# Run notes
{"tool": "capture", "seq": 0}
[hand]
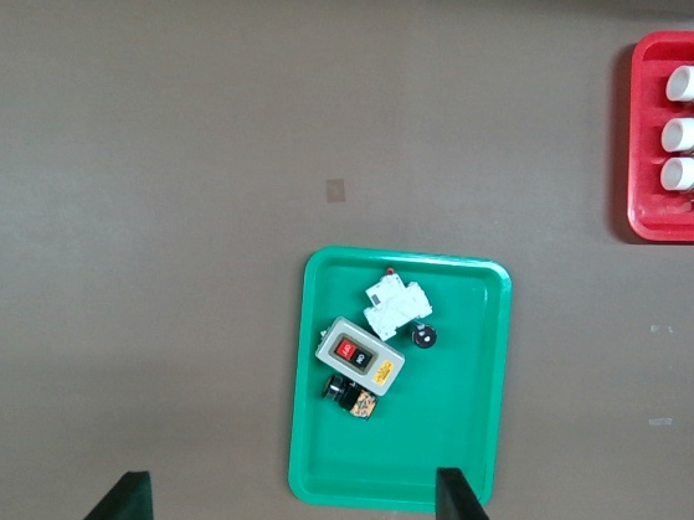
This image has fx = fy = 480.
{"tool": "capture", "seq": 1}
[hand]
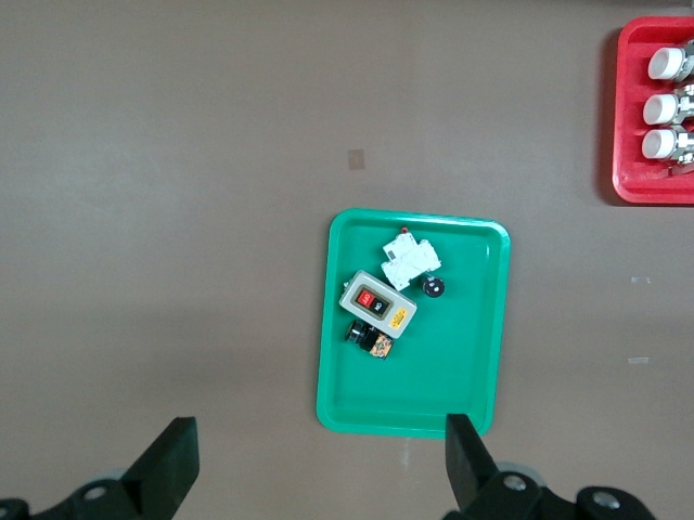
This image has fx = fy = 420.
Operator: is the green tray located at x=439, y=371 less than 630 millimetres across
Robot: Yes
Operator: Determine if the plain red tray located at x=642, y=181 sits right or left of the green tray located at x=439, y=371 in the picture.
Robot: Right
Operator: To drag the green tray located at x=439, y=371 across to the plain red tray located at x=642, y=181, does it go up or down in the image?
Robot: Up
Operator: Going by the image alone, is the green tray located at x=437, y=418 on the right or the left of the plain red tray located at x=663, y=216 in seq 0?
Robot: Left
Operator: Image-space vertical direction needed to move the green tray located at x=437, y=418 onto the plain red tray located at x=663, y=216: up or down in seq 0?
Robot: Up
